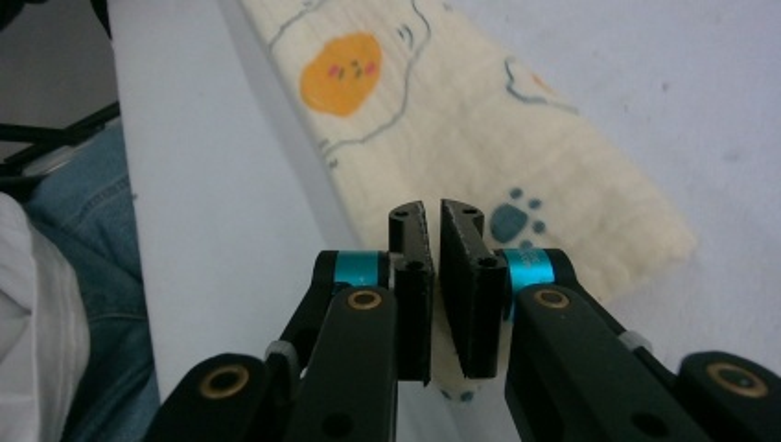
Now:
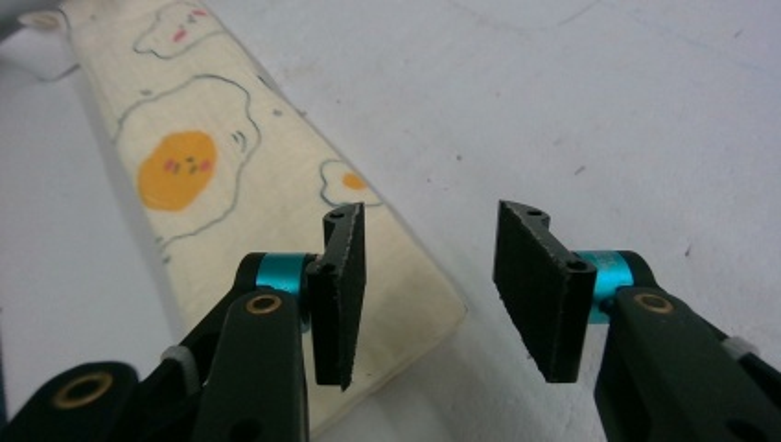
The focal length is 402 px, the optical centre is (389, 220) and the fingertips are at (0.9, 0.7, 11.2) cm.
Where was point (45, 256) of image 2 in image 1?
[180, 151]
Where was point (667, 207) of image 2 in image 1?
out of view
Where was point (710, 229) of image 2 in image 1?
out of view
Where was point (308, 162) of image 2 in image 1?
[488, 57]
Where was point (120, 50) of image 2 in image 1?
out of view
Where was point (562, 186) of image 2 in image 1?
out of view
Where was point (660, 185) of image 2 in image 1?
out of view
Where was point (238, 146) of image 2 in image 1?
[405, 43]
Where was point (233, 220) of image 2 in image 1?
[404, 124]
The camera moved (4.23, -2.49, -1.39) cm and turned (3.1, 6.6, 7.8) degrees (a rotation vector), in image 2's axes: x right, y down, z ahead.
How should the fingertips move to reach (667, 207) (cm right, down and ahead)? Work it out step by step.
Same point in image 1: out of view, so can't triangulate
Depth by eye ≈ 12.8 cm
Right of the camera = (x - centre x) × depth / focal length = (667 - 389) × 12.8 / 402 = 8.9 cm
Down from the camera = (y - centre y) × depth / focal length = (207 - 220) × 12.8 / 402 = -0.4 cm
From the fingertips = (right, down, depth) - fingertips = (8.9, -0.4, 12.8) - (0.9, 0.7, 11.2) = (8.0, -1.1, 1.6) cm
Is that point where the fingertips would close? no
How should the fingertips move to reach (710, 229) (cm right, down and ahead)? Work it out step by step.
Same point in image 1: out of view, so can't triangulate
Depth by eye ≈ 12.1 cm
Right of the camera = (x - centre x) × depth / focal length = (710 - 389) × 12.1 / 402 = 9.7 cm
Down from the camera = (y - centre y) × depth / focal length = (229 - 220) × 12.1 / 402 = 0.3 cm
From the fingertips = (right, down, depth) - fingertips = (9.7, 0.3, 12.1) - (0.9, 0.7, 11.2) = (8.8, -0.4, 0.9) cm
Is that point where the fingertips would close? no
